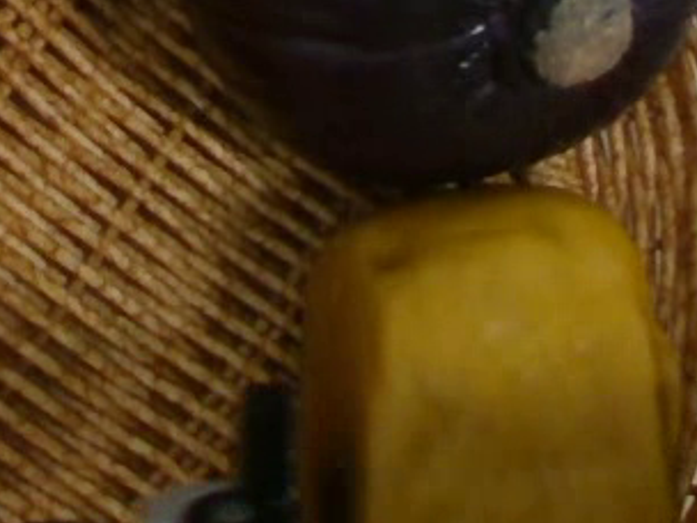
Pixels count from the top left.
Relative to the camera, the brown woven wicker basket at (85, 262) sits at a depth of 22.3 cm.
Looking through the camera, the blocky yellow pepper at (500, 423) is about 18.9 cm away.
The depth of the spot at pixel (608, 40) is 18.7 cm.
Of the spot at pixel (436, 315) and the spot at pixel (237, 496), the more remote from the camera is the spot at pixel (436, 315).
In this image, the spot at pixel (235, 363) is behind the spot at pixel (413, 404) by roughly 4.0 cm.
